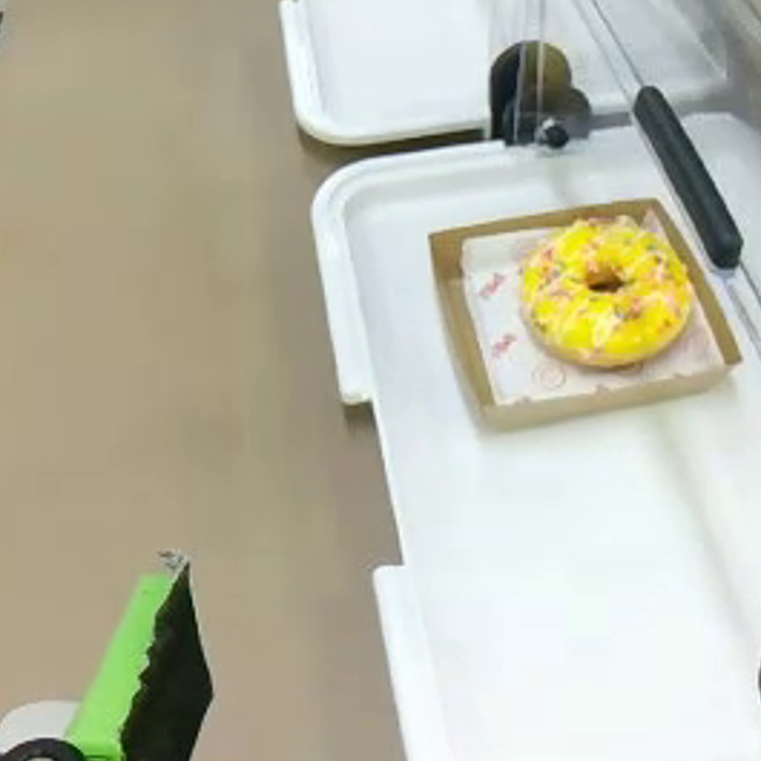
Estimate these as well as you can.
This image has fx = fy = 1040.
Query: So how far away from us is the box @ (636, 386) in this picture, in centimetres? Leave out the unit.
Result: 53
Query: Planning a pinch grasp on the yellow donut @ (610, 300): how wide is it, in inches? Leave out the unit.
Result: 4
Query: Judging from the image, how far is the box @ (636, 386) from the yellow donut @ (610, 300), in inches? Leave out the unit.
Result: 2
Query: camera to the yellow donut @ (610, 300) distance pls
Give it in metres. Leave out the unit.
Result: 0.56
